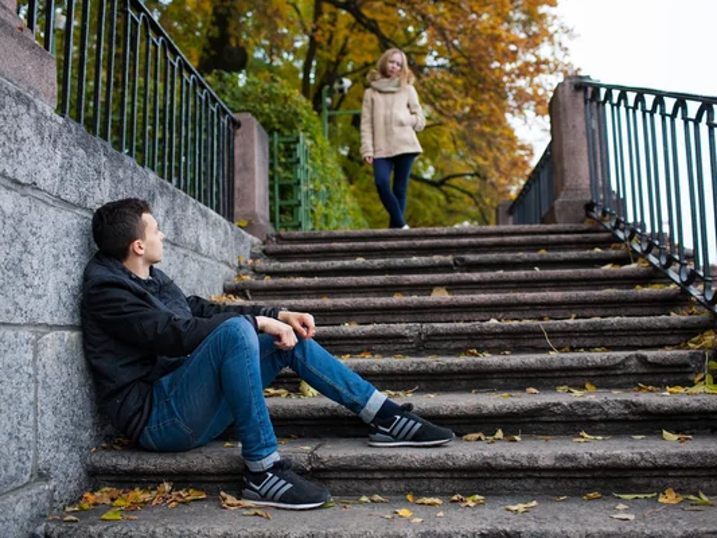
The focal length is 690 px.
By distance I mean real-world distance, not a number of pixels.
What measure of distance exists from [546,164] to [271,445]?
22.3ft

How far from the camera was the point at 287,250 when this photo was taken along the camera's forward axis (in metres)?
5.71

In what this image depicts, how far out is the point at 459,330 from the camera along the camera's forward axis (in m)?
3.84

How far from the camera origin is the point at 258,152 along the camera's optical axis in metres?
6.34

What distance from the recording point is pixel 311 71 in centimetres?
1531

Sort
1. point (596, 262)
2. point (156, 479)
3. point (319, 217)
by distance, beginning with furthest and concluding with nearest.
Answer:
point (319, 217), point (596, 262), point (156, 479)

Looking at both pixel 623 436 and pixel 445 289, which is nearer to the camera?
pixel 623 436

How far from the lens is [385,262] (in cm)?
516

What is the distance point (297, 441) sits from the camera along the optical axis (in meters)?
3.01

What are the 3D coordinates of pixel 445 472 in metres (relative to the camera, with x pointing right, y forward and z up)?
(0.33, 2.61, -0.77)

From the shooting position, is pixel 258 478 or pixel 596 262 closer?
pixel 258 478

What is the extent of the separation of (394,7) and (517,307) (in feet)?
28.2

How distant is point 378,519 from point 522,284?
8.79ft

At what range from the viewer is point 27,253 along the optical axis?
2316mm

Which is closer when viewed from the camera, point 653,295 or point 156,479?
point 156,479

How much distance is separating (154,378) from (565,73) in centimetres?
1099

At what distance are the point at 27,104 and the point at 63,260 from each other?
0.57 meters

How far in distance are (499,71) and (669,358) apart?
9056mm

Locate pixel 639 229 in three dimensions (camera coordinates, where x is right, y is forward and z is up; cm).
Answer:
(204, 499, 29)

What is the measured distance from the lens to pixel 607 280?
15.1 feet

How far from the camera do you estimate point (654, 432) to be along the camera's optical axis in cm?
290

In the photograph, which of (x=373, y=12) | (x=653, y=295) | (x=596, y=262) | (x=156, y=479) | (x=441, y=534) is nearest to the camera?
(x=441, y=534)

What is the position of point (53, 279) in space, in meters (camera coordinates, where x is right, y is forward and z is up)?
(-1.10, 2.48, -0.04)
